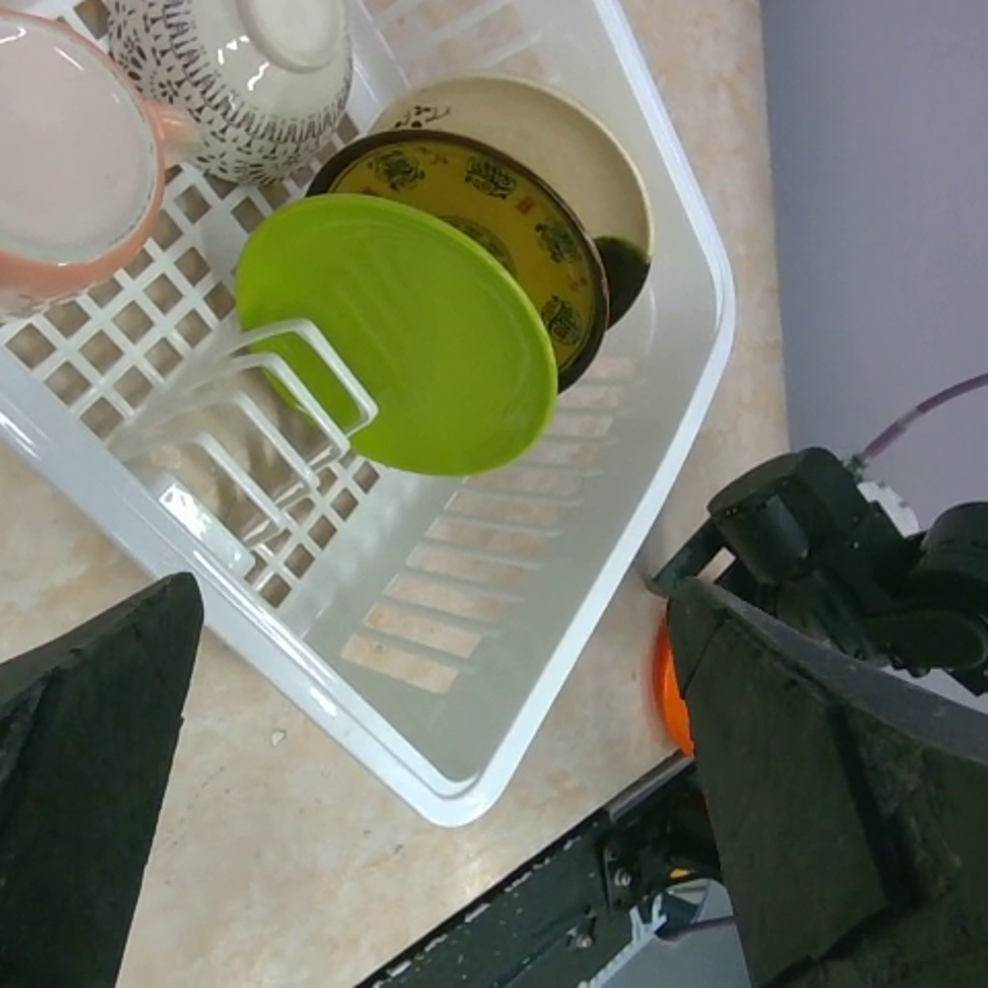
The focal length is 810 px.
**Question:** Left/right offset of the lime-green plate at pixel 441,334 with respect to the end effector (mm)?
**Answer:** right by 2

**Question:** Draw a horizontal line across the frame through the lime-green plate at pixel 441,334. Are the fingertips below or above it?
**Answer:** below

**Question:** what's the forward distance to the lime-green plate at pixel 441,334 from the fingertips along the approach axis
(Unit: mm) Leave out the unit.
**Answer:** 189

